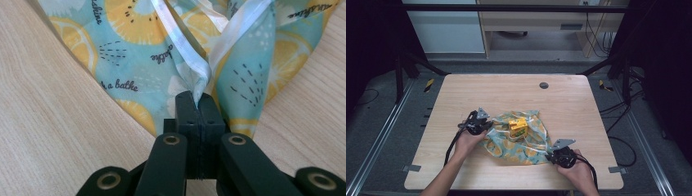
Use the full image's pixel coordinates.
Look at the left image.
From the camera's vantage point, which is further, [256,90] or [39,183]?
[39,183]

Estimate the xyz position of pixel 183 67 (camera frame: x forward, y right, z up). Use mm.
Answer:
(112, 6, 17)

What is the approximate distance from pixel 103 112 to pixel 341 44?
0.16m

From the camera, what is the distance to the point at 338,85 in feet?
0.39

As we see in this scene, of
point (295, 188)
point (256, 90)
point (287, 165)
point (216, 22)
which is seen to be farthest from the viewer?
point (216, 22)

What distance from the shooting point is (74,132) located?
0.376 ft

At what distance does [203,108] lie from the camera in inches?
3.48

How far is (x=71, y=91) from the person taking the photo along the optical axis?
0.12 metres

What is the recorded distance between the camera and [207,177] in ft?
0.26

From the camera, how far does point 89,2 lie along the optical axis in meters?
0.14

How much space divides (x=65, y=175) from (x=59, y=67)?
68mm

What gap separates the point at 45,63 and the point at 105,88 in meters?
0.06

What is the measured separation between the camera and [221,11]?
0.13 m

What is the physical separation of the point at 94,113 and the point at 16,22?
9.9cm

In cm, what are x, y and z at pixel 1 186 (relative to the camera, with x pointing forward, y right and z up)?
(10.7, -9.0, -4.7)

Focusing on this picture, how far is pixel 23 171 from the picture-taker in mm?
108

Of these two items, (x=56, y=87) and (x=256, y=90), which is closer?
(x=256, y=90)
